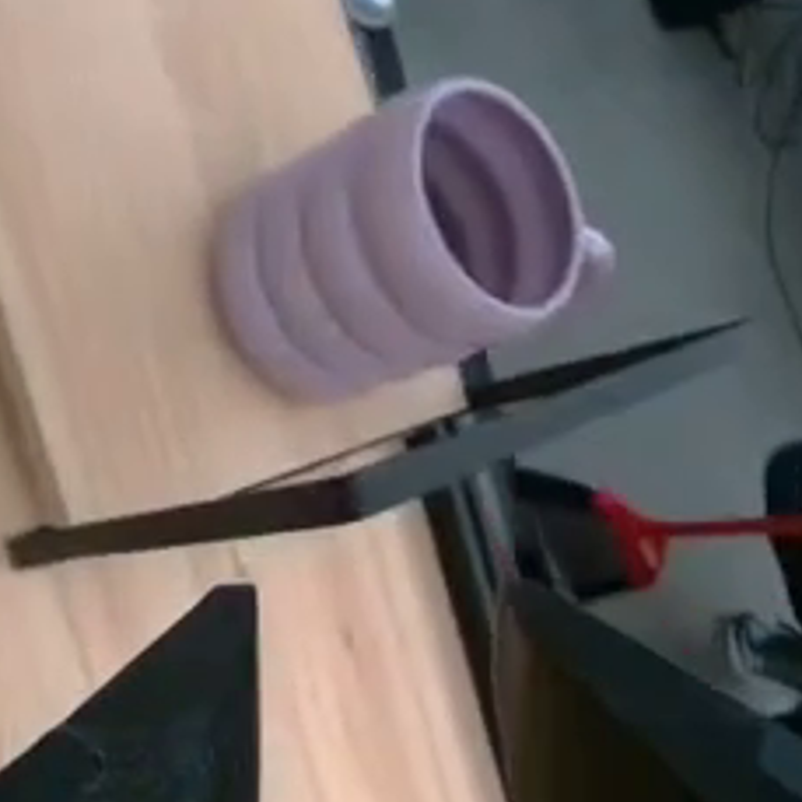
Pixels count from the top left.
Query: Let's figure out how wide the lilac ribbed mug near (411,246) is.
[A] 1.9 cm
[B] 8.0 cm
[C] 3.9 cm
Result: B
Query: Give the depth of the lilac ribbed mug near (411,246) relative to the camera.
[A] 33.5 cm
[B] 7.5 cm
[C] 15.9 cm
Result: A
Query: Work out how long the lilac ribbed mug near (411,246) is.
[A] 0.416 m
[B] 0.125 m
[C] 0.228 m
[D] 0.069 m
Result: B
